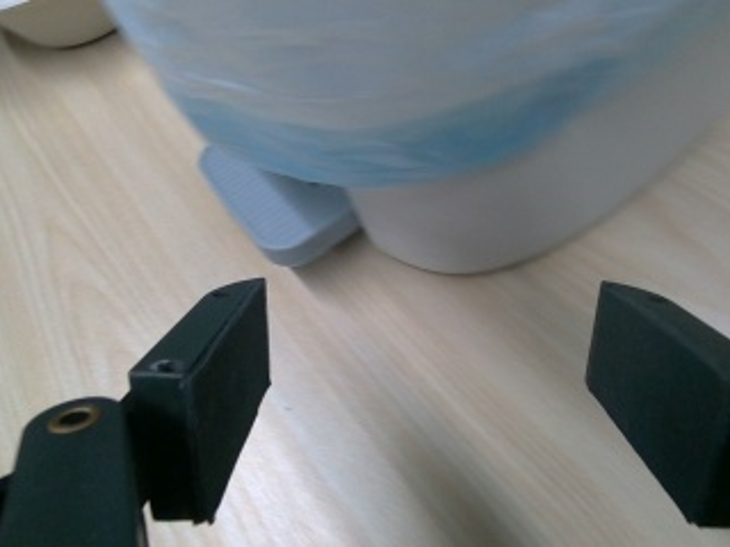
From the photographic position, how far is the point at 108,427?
6.3 centimetres

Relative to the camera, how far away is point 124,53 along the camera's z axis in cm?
29.0

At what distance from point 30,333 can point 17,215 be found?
0.072 metres

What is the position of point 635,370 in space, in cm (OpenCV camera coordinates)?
(4.8, 1.7, 8.7)

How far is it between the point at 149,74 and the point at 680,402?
29.1cm

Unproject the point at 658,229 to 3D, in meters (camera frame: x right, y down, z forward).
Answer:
(0.101, -0.015, 0.166)

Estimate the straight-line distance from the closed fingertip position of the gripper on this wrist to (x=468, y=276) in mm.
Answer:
65

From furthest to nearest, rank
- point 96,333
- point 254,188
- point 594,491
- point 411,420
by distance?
point 96,333, point 254,188, point 411,420, point 594,491

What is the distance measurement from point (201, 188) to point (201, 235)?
0.027 m

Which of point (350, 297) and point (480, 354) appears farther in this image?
point (350, 297)

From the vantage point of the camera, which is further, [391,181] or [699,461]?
[391,181]

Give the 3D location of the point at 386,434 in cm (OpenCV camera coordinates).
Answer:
(0.7, 5.0, 15.3)

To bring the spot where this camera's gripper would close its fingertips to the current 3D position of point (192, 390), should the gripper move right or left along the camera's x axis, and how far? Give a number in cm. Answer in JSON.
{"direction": "left", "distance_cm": 3.5}

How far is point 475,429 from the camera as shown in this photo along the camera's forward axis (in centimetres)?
14.7

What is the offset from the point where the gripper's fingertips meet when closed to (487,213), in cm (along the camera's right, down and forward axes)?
(2.3, -2.4, 2.9)

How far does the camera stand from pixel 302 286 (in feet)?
0.610

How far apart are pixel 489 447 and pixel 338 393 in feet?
0.164

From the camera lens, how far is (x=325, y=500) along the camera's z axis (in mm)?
147

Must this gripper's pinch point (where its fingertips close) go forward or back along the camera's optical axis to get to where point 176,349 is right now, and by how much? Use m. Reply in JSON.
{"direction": "back", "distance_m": 0.040}

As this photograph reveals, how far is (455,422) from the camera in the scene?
0.150 m

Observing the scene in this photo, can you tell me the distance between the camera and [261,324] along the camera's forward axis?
95mm

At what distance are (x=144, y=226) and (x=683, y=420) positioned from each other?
0.685 feet

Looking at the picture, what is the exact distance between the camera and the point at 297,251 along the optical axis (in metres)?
0.162

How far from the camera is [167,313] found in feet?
0.634

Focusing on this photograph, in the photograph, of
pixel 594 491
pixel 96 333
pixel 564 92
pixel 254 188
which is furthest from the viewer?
pixel 96 333

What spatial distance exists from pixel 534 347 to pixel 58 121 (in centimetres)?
26.9

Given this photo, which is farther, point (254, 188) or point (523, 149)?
point (254, 188)
